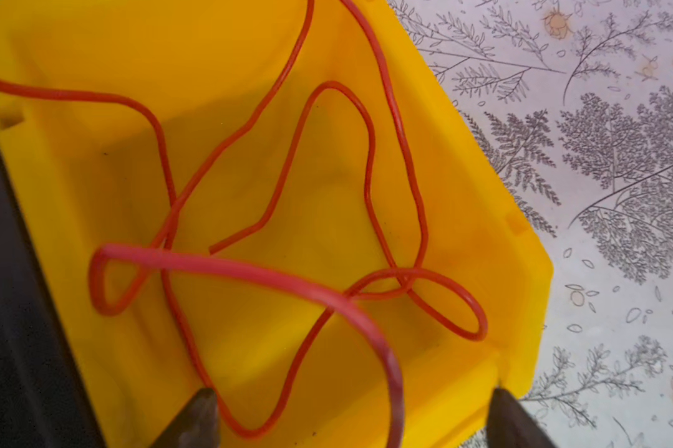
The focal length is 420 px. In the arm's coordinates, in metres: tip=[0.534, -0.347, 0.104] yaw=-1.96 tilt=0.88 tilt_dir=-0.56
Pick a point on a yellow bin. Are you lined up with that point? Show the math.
Yellow bin: at (178, 35)
Going straight down, the gripper lands at: (308, 389)
Error right in the picture ≈ -0.056 m
Error up in the picture ≈ 0.110 m
Picture right, in the arm's axes = (cos(yaw), sin(yaw)) = (cos(-1.96), sin(-1.96)) = (-0.379, -0.925)
Picture up, in the arm's axes = (-sin(yaw), cos(yaw)) = (0.925, -0.379)
Move = error right × picture right + error up × picture up = -0.056 × (-0.379, -0.925) + 0.110 × (0.925, -0.379) = (0.123, 0.010) m
New position = tip + move = (0.534, -0.347) + (0.123, 0.010) = (0.657, -0.337) m
Distance to move = √(0.123² + 0.010²) = 0.123 m
Lined up (within 0.02 m)? 0.123 ≥ 0.02, so no
